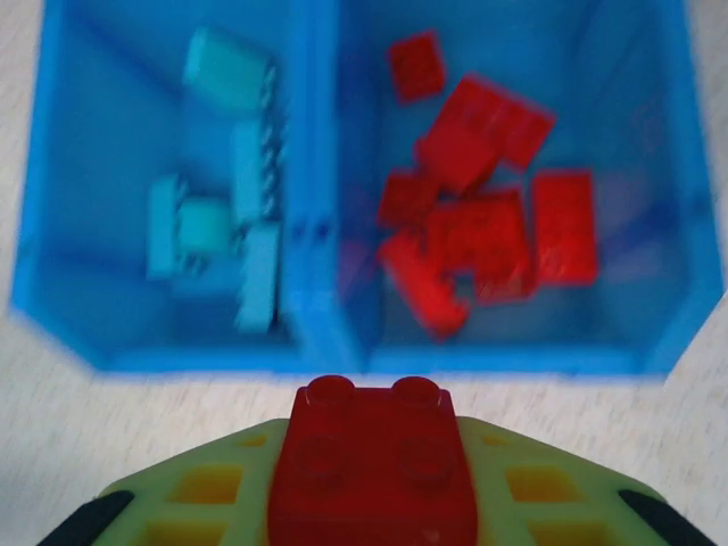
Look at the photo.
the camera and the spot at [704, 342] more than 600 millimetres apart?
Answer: no
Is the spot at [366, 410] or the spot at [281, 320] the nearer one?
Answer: the spot at [366, 410]
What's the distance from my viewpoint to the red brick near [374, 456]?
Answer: about 68 millimetres
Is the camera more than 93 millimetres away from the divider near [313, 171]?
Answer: yes
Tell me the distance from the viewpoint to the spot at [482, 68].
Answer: about 296 millimetres
